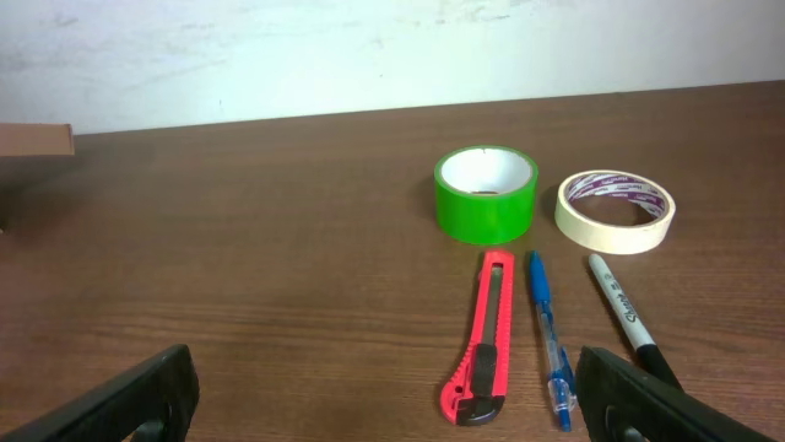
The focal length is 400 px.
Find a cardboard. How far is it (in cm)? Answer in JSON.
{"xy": [26, 139], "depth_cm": 53.9}
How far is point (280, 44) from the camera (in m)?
0.57
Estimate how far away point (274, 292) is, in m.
0.34
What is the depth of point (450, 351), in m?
0.27
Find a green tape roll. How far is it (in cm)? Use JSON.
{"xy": [486, 173], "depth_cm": 39.7}
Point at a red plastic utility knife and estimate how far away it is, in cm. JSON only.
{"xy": [475, 388], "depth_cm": 24.0}
